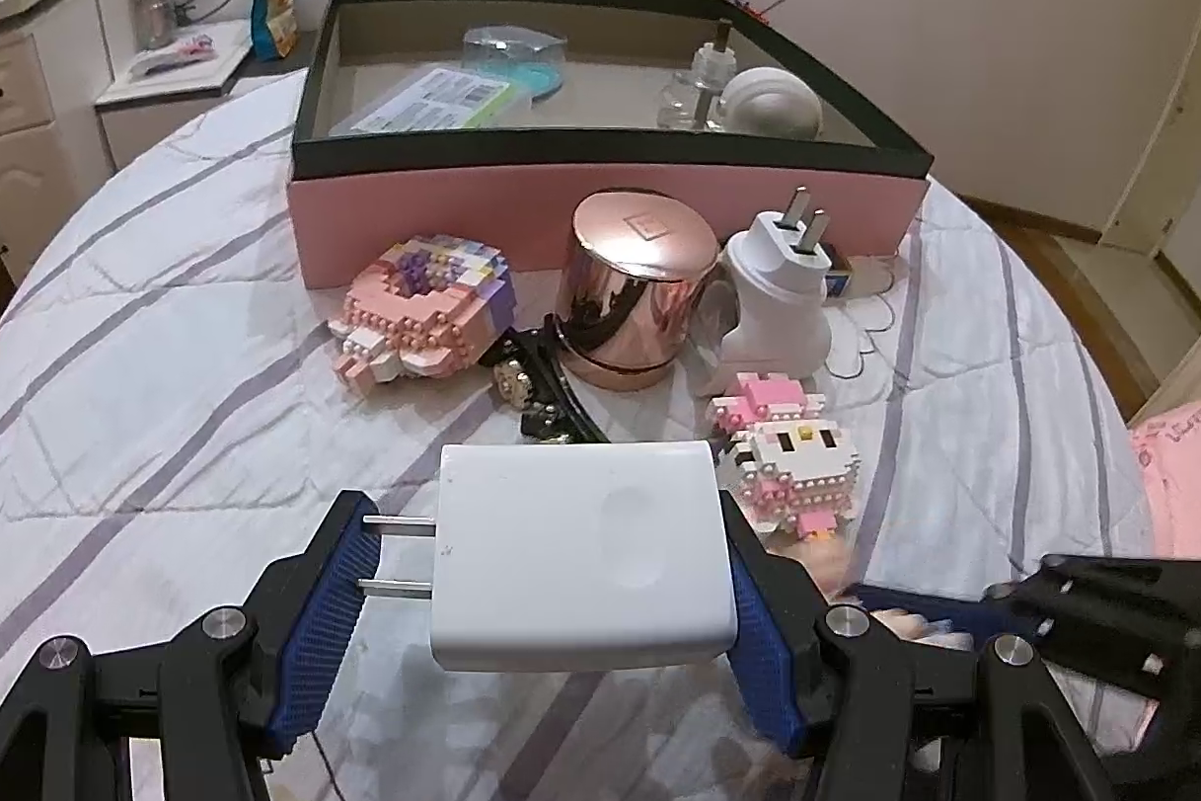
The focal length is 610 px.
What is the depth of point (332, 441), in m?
0.17
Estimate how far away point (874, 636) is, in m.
0.07
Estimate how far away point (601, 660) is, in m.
0.09
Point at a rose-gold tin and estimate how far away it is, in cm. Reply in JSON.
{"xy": [644, 253], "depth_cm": 17.2}
